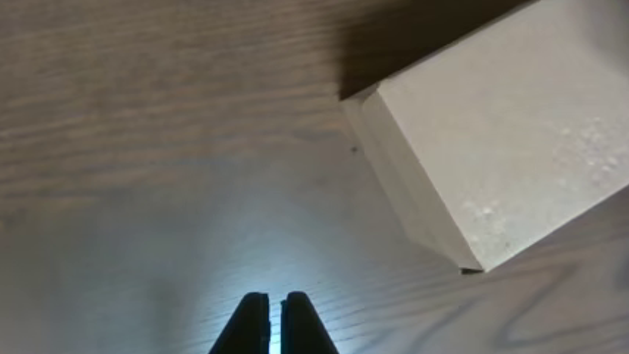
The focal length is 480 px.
**Question:** depth of the spot at pixel (568, 335)
(A) 340 mm (B) 488 mm
**Answer:** (B)

**Question:** depth of the spot at pixel (385, 272)
(A) 438 mm (B) 863 mm (C) 615 mm
**Answer:** (A)

**Question:** depth of the spot at pixel (134, 87)
(A) 374 mm (B) 181 mm
**Answer:** (A)

**Question:** depth of the spot at pixel (490, 171)
(A) 1037 mm (B) 340 mm (C) 594 mm (D) 195 mm
**Answer:** (B)

**Question:** depth of the spot at pixel (106, 150)
(A) 372 mm (B) 117 mm (C) 208 mm (D) 65 mm
**Answer:** (A)

**Question:** depth of the spot at pixel (315, 107)
(A) 643 mm (B) 412 mm
**Answer:** (B)

